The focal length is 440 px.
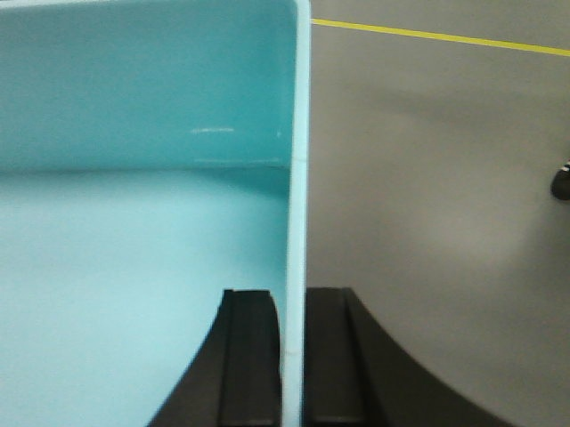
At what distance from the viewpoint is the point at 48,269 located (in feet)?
0.72

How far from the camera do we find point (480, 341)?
1196 millimetres

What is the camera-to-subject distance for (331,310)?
100 mm

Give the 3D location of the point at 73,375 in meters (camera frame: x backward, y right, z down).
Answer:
(-0.207, -0.098, 0.083)

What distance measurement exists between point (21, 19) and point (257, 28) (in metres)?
0.09

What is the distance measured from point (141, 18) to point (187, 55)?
0.03m

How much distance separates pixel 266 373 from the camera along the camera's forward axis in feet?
0.28

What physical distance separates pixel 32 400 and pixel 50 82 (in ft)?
0.48

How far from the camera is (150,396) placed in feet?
0.66

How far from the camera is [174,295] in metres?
0.22

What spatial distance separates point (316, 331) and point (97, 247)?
6.61 inches

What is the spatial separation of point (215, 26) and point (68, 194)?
0.15m

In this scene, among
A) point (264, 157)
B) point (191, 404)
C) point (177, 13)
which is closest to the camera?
point (191, 404)

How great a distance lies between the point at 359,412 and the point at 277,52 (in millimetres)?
151

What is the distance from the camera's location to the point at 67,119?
0.23 m

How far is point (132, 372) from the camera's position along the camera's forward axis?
0.680 ft

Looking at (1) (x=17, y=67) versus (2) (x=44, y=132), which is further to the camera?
(2) (x=44, y=132)

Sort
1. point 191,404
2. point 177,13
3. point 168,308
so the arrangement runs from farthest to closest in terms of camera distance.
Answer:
point 168,308
point 177,13
point 191,404

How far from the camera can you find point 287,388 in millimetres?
78

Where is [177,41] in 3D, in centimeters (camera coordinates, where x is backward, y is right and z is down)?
(-18.6, -4.4, -6.6)

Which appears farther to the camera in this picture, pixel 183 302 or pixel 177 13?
pixel 183 302

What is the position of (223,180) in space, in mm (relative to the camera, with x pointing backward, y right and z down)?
(-279, -38, -11)

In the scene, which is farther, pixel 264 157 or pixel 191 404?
pixel 264 157
